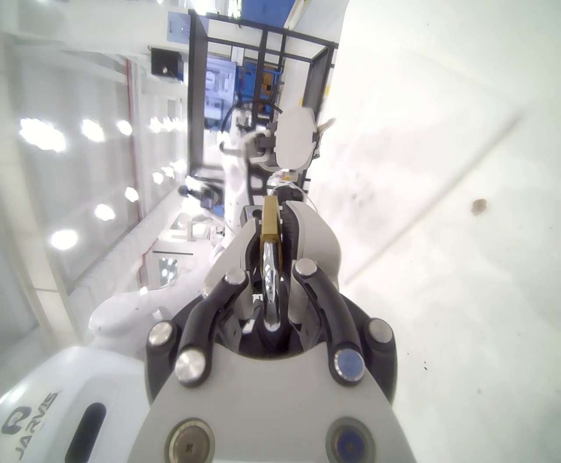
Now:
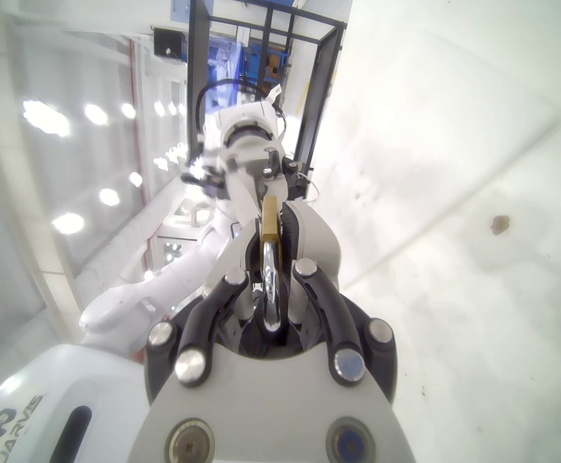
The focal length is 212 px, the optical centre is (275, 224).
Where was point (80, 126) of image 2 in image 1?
[77, 143]
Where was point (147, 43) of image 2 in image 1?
[144, 63]
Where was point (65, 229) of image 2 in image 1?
[59, 245]
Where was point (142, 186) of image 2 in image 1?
[137, 201]
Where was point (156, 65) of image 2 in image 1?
[152, 83]
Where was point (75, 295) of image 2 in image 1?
[68, 312]
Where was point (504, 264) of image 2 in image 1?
[484, 239]
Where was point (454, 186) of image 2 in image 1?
[438, 179]
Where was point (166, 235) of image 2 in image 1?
[161, 250]
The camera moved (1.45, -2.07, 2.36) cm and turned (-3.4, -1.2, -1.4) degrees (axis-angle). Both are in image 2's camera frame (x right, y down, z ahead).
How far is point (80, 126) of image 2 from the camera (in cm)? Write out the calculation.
Same point in image 1: (77, 143)
Lens distortion: too large to triangulate
Depth by eye: about 322.0 cm
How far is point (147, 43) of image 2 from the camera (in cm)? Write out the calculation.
Same point in image 1: (144, 63)
Lens distortion: too large to triangulate
Depth by eye: about 340.9 cm
